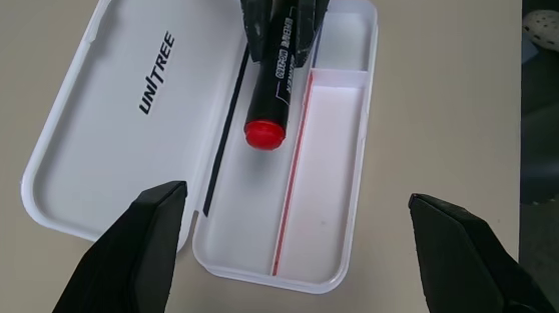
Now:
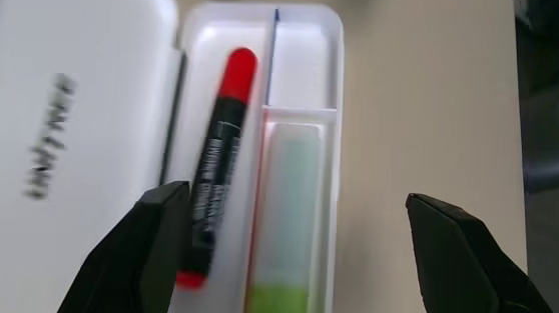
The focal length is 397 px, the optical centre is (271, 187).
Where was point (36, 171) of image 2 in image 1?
[146, 94]
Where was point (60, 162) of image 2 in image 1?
[160, 91]
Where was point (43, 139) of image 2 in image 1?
[152, 72]
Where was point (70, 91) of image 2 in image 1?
[170, 44]
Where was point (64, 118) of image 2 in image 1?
[165, 62]
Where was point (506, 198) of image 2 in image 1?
[506, 147]
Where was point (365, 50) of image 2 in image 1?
[394, 34]
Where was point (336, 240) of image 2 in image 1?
[362, 172]
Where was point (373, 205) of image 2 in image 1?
[393, 148]
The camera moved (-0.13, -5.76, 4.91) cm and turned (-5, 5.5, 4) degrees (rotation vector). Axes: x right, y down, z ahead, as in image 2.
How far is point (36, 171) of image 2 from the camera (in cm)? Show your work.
Same point in image 1: (146, 94)
Lens distortion: small
Without the rotation = (146, 94) rotated by (5, -5.5, -4) degrees = (91, 63)
Shift in y = 63 - 171 = -108 px
Pixels from centre = 63 - 187 = -124 px
Depth = (focal length * move down - pixels from centre * move ahead) / shift = (397 * (-5.76) - (-124) * 4.91) / (-108) = (-2286.72 - (-608.84)) / (-108) = -1677.88 / (-108) = 15.5 cm
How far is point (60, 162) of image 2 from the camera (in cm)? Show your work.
Same point in image 1: (160, 91)
Lens distortion: small
Without the rotation = (160, 91) rotated by (5, -5.5, -4) degrees = (106, 59)
Shift in y = 59 - 162 = -103 px
Pixels from centre = 59 - 187 = -128 px
Depth = (focal length * move down - pixels from centre * move ahead) / shift = (397 * (-5.76) - (-128) * 4.91) / (-103) = (-2286.72 - (-628.48)) / (-103) = -1658.24 / (-103) = 16.1 cm
